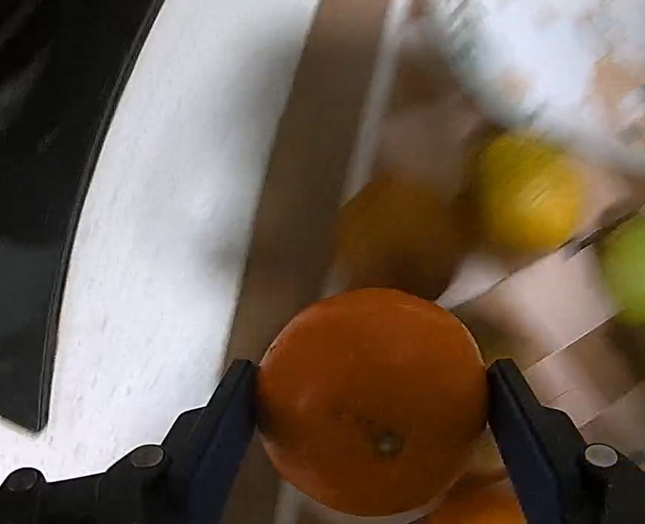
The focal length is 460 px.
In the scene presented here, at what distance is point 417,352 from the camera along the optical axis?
10.5 centimetres

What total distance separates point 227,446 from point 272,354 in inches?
1.06

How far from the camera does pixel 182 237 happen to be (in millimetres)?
219

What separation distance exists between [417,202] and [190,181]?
0.378 feet

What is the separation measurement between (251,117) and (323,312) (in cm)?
14.7

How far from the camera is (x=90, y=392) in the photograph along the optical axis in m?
0.21

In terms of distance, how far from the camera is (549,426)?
0.09m

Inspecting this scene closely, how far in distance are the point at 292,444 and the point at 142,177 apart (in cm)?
16.9

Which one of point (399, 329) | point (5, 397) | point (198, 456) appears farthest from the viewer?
point (5, 397)

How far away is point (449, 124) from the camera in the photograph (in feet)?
0.74

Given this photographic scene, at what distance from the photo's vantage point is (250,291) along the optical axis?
0.22 meters

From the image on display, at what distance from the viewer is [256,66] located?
0.23 metres

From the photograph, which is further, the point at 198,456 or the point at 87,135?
the point at 87,135

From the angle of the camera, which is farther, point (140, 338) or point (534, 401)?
point (140, 338)

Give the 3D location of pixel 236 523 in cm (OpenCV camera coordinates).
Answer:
(-4.9, 13.7, 20.8)

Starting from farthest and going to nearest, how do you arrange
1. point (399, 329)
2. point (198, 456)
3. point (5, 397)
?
point (5, 397) → point (399, 329) → point (198, 456)

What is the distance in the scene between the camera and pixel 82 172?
216mm

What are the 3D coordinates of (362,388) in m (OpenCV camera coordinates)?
(0.009, 0.029, 0.101)

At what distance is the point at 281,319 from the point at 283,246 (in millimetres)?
35

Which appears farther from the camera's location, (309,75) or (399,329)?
(309,75)

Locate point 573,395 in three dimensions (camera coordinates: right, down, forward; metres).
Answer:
(0.138, 0.076, 0.218)

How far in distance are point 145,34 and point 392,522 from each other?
0.30 metres

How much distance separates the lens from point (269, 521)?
0.21 meters
